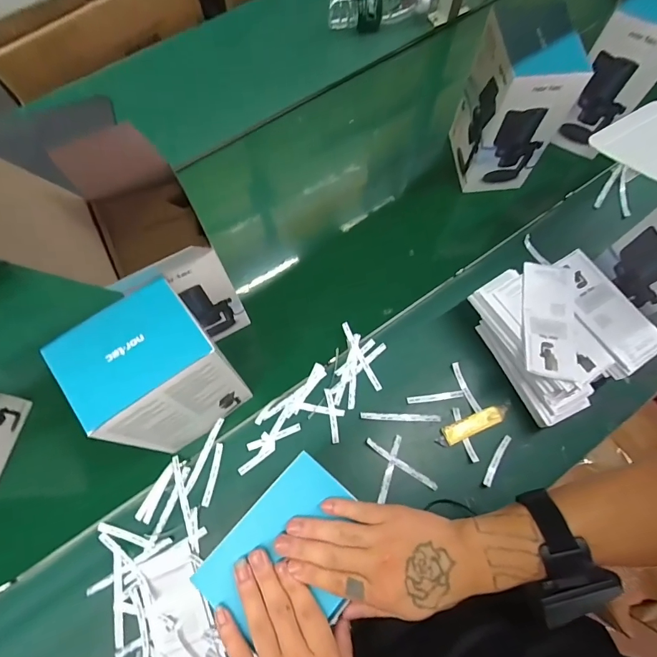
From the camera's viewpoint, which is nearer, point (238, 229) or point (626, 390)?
point (626, 390)

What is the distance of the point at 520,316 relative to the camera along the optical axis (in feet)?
1.927

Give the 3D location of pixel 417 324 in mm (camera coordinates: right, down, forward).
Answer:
(154, -5, 678)

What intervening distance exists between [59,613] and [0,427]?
277 millimetres

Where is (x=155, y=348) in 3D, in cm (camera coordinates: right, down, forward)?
(-18.9, 2.3, 42.9)

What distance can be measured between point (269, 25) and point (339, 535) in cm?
121.2

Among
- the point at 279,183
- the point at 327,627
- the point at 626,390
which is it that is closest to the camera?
the point at 327,627

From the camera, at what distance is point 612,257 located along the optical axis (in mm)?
609

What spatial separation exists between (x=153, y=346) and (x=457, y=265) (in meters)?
0.717

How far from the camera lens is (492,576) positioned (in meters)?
0.310

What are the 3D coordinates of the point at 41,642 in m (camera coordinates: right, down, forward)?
(-0.388, 0.427, 0.513)

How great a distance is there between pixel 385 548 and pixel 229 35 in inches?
48.94

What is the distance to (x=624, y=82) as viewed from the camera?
68.4cm

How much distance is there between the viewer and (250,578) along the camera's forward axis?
0.328 m

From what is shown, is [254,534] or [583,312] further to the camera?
[583,312]

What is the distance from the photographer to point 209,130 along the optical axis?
47.36 inches

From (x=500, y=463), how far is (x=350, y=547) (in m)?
0.357

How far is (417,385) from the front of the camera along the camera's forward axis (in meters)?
0.644

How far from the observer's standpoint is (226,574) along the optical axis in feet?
1.095

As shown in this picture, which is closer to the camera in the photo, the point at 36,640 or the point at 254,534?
the point at 254,534

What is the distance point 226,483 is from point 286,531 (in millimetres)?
267

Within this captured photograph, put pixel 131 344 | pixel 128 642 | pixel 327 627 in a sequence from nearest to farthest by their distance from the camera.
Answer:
pixel 327 627, pixel 131 344, pixel 128 642

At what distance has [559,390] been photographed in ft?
1.827
